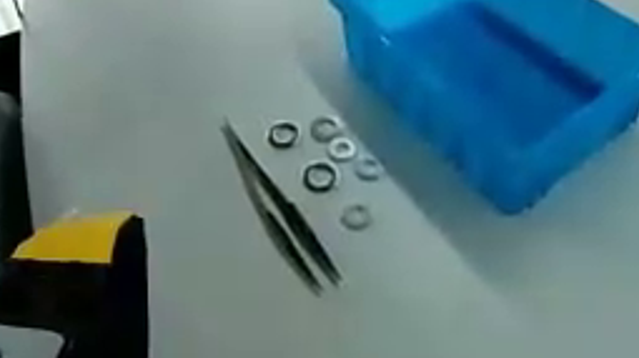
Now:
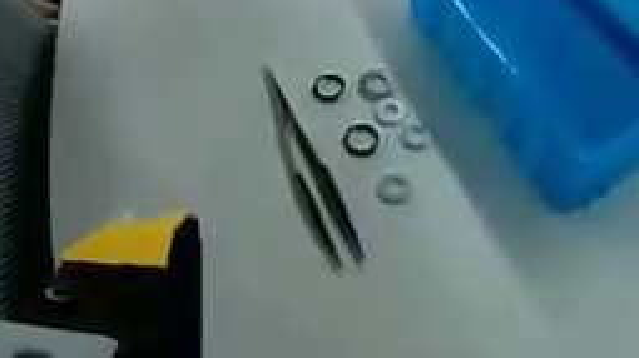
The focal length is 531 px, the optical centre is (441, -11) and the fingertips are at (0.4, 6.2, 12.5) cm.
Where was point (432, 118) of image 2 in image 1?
[381, 151]
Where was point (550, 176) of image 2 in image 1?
[493, 185]
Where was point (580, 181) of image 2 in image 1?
[521, 186]
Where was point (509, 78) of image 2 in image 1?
[446, 105]
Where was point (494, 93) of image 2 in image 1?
[434, 120]
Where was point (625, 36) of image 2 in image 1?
[545, 54]
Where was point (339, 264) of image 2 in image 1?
[318, 287]
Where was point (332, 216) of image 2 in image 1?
[304, 245]
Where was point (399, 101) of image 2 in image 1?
[349, 139]
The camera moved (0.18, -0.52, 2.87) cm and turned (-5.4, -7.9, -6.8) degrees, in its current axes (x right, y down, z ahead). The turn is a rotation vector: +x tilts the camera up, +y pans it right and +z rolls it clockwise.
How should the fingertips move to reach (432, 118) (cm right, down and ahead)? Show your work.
In image 1: (381, 151)
Lens distortion: too large to triangulate
Depth by eye ≈ 25.2 cm
Right of the camera ≈ -0.5 cm
Down from the camera ≈ 6.3 cm
Offset = (right, down, depth) - fingertips = (-0.5, 6.3, 25.2) - (0.4, 6.2, 12.5) = (-0.9, 0.1, 12.7) cm
If I closed now, would that point be between the fingertips? no
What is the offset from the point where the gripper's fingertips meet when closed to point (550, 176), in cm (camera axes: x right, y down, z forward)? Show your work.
In image 1: (493, 185)
Lens distortion: large, but it mostly cancels out here
With the camera's turn undone = (493, 185) rotated by (5.4, 7.9, 6.8) degrees = (545, 142)
Parallax in y = 142 - 176 = -34 px
Pixels from centre = 142 - (-11) = 153 px
Depth = (focal length * move down - pixels from centre * move ahead) / parallax = (531 * (-0.52) - 153 * 2.87) / (-34) = (-276.12 - 439.11) / (-34) = -715.23 / (-34) = 21.0 cm
Right of the camera ≈ 4.5 cm
Down from the camera ≈ 7.9 cm
Offset = (right, down, depth) - fingertips = (4.5, 7.9, 21.0) - (0.4, 6.2, 12.5) = (4.1, 1.7, 8.5) cm
If I closed now, would that point be between the fingertips? no
